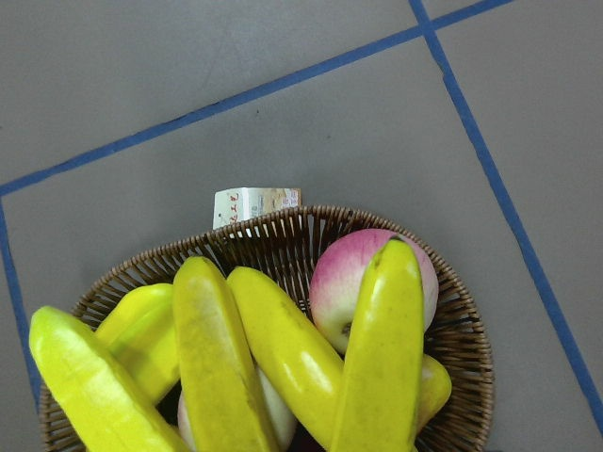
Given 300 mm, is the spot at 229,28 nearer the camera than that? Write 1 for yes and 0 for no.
0
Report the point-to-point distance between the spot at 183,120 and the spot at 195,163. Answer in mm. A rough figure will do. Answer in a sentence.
It's about 40 mm.
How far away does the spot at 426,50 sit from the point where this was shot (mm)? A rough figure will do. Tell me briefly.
Looks like 363 mm.
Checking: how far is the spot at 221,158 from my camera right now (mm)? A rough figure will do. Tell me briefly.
Roughly 366 mm from the viewpoint.
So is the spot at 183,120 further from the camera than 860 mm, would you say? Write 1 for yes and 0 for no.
0
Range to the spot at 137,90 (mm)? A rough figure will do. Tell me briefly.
Estimated at 382 mm.
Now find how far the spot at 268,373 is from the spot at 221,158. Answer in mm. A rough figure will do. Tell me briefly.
Looks like 189 mm.
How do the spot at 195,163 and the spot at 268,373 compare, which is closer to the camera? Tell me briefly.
The spot at 268,373, it seems.
